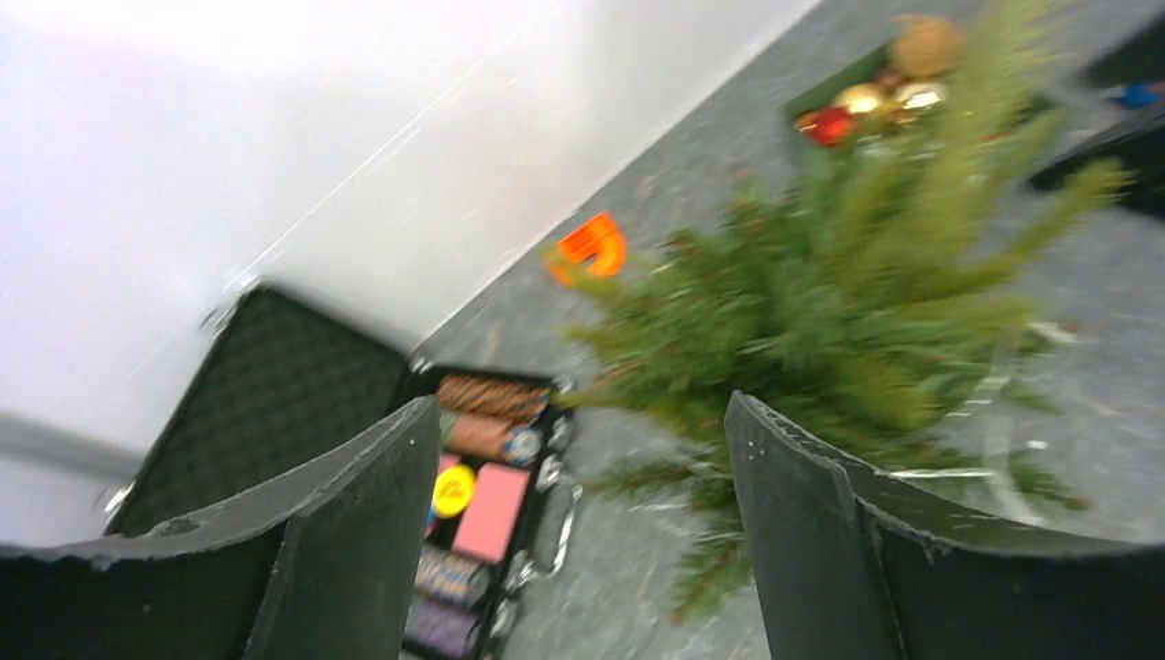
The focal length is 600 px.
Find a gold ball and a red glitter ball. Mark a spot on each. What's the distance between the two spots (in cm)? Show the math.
Gold ball: at (863, 99), depth ~ 63.1 cm
Red glitter ball: at (831, 129), depth ~ 60.6 cm
Difference across the image ~ 6.1 cm
Depth difference = 63.1 - 60.6 = 2.5 cm
Distance = sqrt(difference across the image**2 + depth difference**2) = sqrt(6.1**2 + 2.5**2) = 6.6 cm
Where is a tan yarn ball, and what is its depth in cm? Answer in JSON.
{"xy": [923, 51], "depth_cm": 59.6}
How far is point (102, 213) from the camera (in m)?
0.524
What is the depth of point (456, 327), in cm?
78.6
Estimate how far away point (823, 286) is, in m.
0.224
